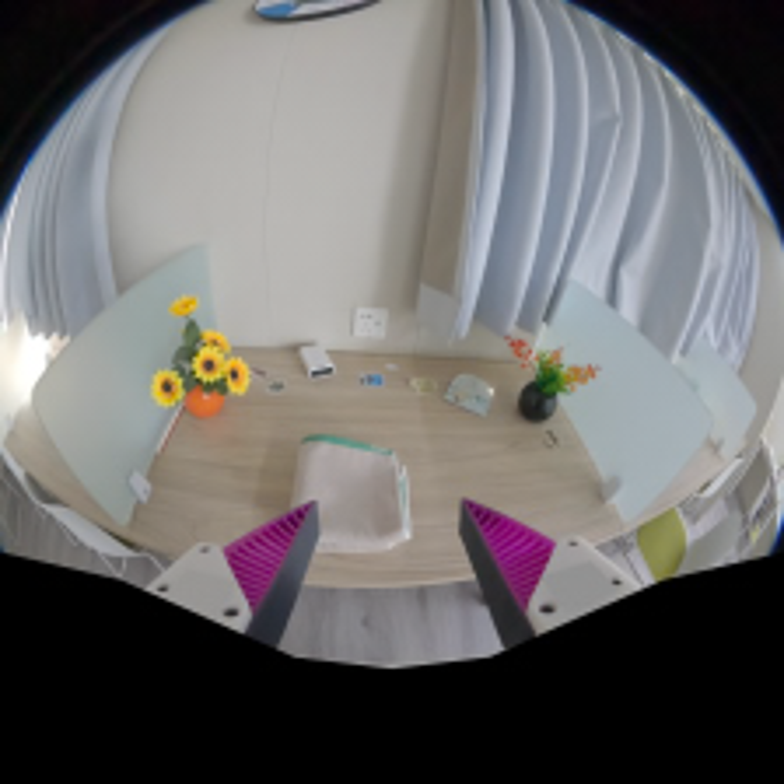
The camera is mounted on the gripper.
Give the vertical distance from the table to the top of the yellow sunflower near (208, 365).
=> 19.1cm
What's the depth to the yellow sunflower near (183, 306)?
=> 43.6cm
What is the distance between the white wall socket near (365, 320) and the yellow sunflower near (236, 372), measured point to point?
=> 38.2cm
